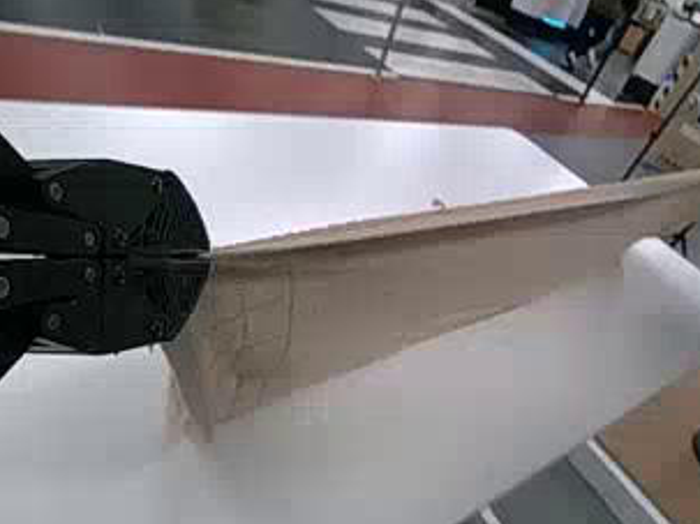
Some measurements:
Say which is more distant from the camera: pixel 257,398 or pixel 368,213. Pixel 368,213 is deeper.
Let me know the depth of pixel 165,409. Close to 36.3 cm.
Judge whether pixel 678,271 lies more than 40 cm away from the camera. yes
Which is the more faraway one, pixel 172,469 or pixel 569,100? Pixel 569,100 is deeper.
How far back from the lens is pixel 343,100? 318.9 cm.
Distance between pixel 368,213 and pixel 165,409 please It's about 36.1 cm.
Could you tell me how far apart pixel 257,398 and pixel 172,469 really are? That's roughly 7.4 cm.
